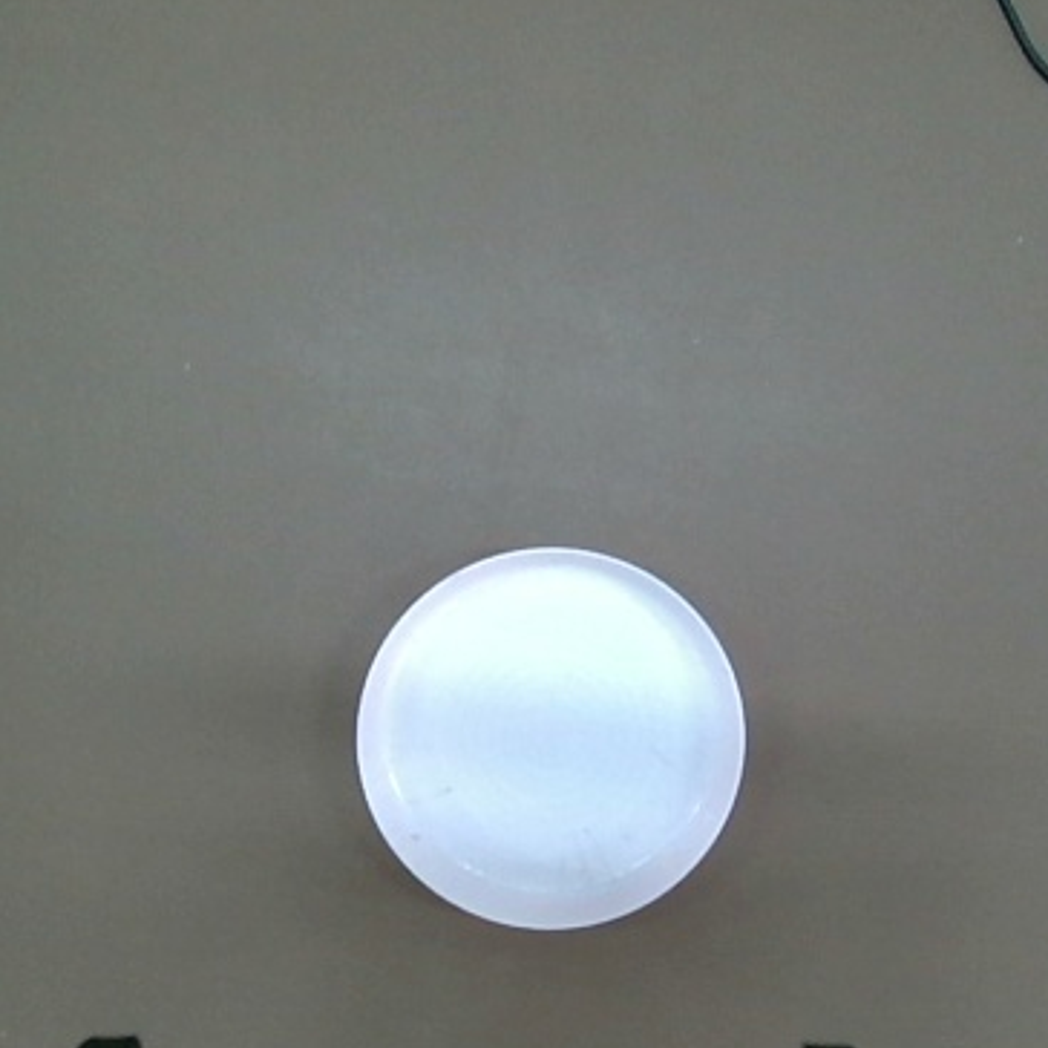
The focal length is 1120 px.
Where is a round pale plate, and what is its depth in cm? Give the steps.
Location: (554, 703)
Edge pixels: (416, 603), (686, 873)
Size in pixels = √((686 − 416)² + (873 − 603)²) = 382 px
True size ≈ 18.6 cm
Distance from the camera = focal length × true size ÷ size in pixels = 1120 × 18.6 ÷ 382 = 54.5 cm
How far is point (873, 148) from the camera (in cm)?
51.7
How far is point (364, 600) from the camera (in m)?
0.542
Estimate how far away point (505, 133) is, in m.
0.514
